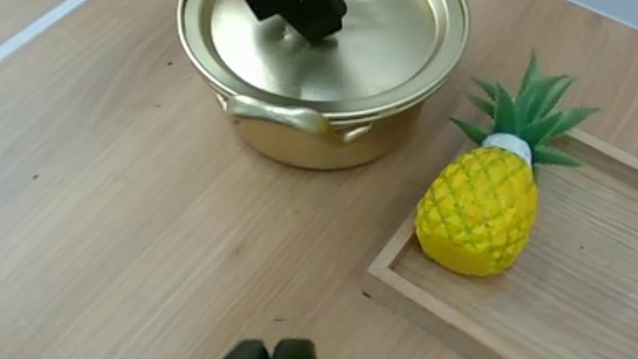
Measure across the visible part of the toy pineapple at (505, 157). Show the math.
Real size: about 12.2 cm
Opposite edges: (437, 262), (558, 76)
Apparent size = sqrt((558 - 437)^2 + (262 - 76)^2) = 222 px
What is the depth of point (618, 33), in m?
0.49
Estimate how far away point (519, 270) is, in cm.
35.6
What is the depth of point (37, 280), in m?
0.35
